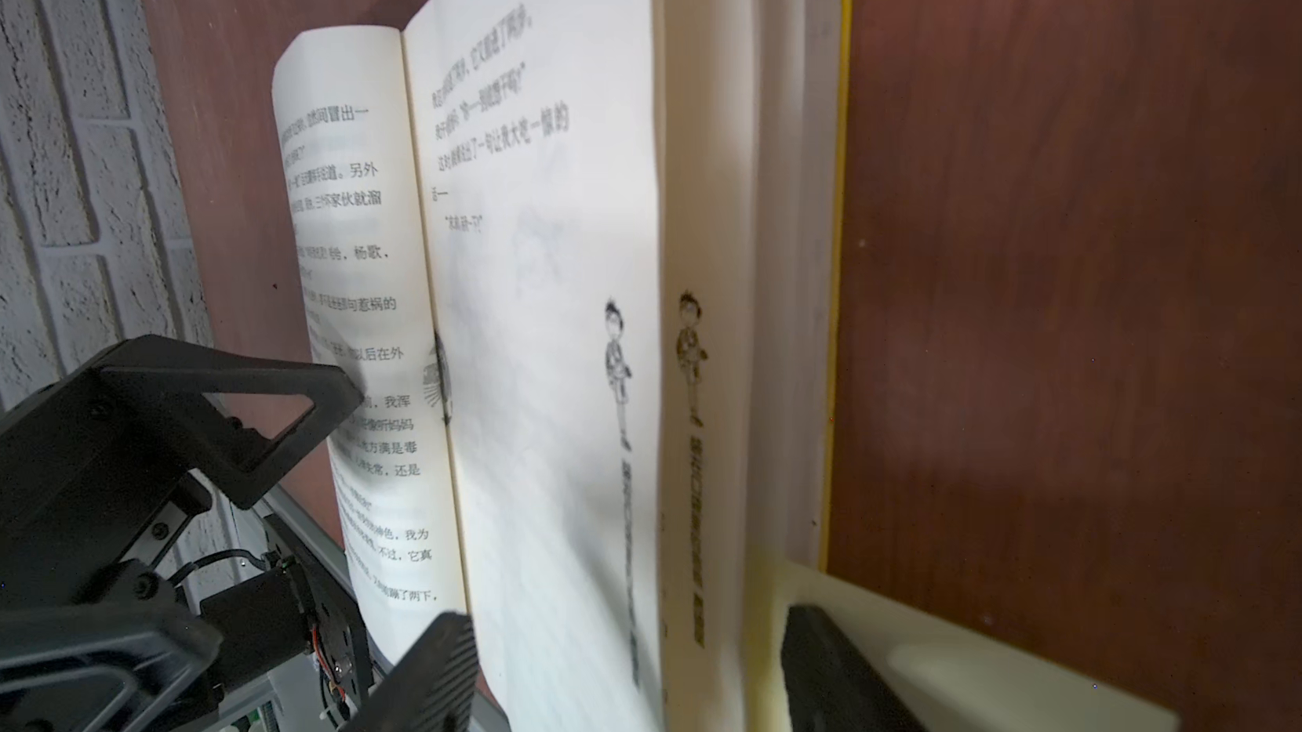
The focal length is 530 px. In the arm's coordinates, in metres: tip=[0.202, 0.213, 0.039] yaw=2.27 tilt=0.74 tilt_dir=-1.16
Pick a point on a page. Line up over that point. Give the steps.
Page: pixel (341, 81)
Spot straight below the gripper: (645, 634)
Error right in the image: about -0.129 m
Error up in the image: about 0.102 m
Image right, in the arm's axes = (cos(yaw), sin(yaw)) = (cos(2.27), sin(2.27)) = (-0.644, 0.765)
Image up, in the arm's axes = (-sin(yaw), cos(yaw)) = (-0.765, -0.644)
Move = error right * image right + error up * image up = -0.129 * (-0.644, 0.765) + 0.102 * (-0.765, -0.644) = (0.005, -0.164) m
New position = tip + move = (0.202, 0.213) + (0.005, -0.164) = (0.207, 0.049) m
Distance to move = sqrt(0.005^2 + (-0.164)^2) = 0.164 m
Already lined up (within 0.02 m)? 0.164 >= 0.02, so no
